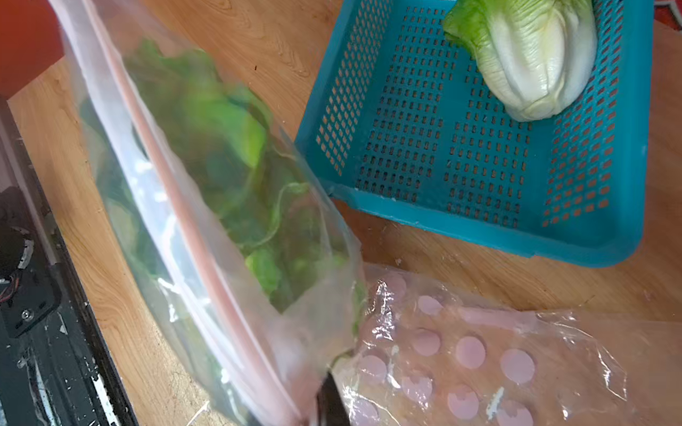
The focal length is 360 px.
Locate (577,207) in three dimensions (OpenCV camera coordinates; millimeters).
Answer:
(199, -6, 334)

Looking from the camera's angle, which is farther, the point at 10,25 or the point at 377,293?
the point at 10,25

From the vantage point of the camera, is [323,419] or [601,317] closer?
[323,419]

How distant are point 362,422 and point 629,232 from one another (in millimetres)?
258

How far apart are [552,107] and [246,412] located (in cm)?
38.3

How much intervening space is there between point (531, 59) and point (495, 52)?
3.4 centimetres

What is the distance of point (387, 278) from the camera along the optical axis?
0.386 m

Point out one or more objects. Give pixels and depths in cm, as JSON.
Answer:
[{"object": "teal basket", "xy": [433, 155], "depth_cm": 41.7}]

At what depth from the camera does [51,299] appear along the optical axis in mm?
409

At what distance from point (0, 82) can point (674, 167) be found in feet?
3.053

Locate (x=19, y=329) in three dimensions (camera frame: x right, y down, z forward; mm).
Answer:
(-394, 134, 401)

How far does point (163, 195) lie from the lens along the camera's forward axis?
7.1cm

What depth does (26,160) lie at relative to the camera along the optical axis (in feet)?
1.587

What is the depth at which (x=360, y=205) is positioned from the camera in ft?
1.021

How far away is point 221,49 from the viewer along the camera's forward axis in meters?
0.500

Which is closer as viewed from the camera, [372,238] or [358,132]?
[372,238]

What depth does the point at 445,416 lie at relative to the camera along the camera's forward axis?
346mm

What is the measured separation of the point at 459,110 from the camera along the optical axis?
429mm
